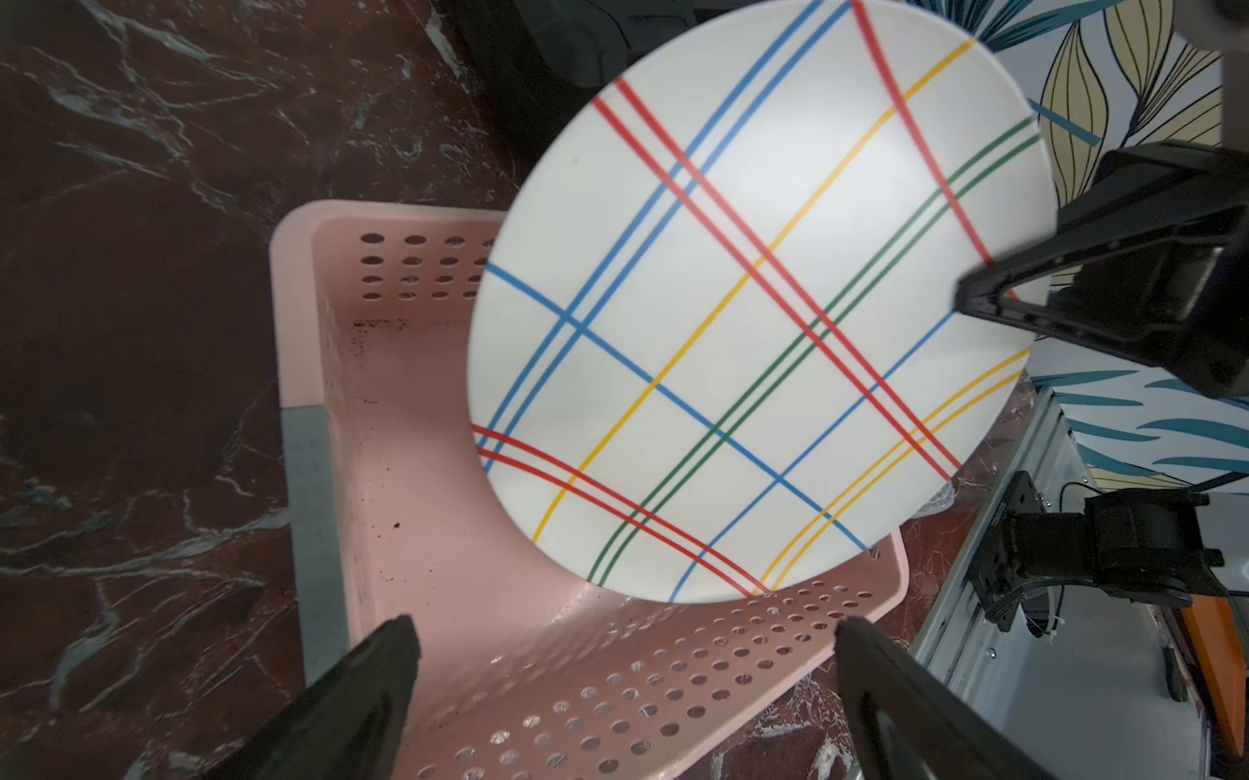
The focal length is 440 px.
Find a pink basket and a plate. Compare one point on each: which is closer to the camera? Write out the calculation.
Pink basket: pixel (574, 680), depth: about 22.4 cm
Plate: pixel (735, 388), depth: about 18.1 cm
Depths: 18.1 < 22.4
Closer: plate
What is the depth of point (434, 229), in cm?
17.0
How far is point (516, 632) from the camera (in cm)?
22.6
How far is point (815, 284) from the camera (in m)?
0.170
